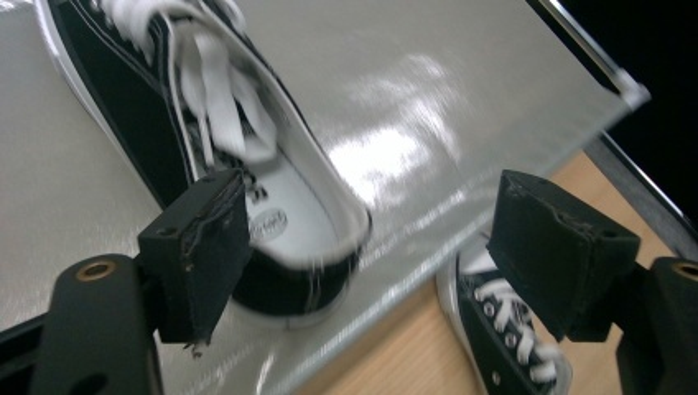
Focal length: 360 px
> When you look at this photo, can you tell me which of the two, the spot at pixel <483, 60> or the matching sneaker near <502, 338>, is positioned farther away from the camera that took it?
My answer is the spot at pixel <483, 60>.
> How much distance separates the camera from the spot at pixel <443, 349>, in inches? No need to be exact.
It's roughly 15in from the lens.
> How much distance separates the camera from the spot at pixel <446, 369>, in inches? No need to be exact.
About 15in.
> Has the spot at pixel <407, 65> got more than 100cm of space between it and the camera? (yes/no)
no
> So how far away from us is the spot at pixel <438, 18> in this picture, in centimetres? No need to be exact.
About 54cm from the camera.
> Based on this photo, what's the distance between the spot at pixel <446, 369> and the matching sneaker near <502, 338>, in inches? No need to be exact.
It's about 3in.
